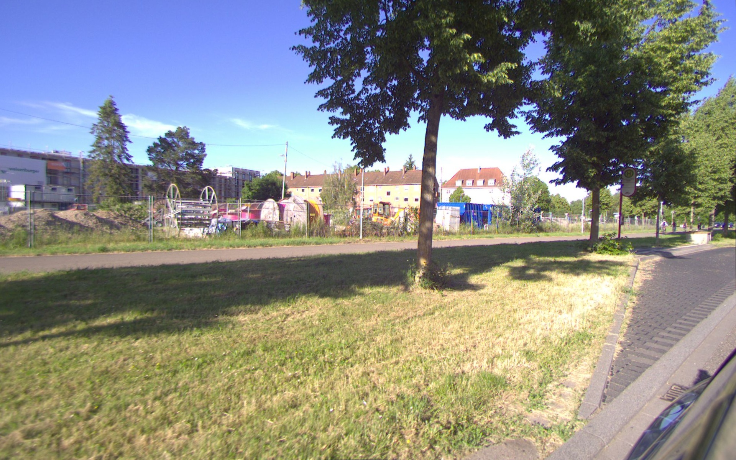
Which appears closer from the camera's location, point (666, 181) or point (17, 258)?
point (17, 258)

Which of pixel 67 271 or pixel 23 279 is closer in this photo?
pixel 23 279

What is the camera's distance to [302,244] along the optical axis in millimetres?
16261

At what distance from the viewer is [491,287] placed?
7.91m

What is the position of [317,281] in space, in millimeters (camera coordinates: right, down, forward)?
(-991, 1175, 8225)

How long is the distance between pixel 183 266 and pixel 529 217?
1228 inches

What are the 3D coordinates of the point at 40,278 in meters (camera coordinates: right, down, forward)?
(-6.34, 0.99, 7.47)

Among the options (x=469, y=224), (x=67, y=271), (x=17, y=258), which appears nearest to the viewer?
(x=67, y=271)

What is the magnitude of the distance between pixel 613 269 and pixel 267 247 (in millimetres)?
11282

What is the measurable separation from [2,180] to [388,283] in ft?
330

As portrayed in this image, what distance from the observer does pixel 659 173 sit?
2084cm

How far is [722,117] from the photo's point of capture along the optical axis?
32383 mm

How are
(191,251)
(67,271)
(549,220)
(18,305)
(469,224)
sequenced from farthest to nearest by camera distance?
(549,220) > (469,224) > (191,251) > (67,271) > (18,305)

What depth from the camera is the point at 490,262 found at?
37.5 feet

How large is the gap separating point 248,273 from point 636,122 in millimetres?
13231

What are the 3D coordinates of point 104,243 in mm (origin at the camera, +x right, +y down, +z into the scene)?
(-8568, 582, 12588)

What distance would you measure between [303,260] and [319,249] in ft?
12.2

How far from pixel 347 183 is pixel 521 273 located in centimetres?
7061

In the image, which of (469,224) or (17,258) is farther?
(469,224)

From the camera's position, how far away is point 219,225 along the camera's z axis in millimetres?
18677

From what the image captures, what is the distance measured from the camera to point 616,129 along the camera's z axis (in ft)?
44.0

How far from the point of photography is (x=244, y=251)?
13.5m

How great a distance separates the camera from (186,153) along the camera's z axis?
67880 millimetres
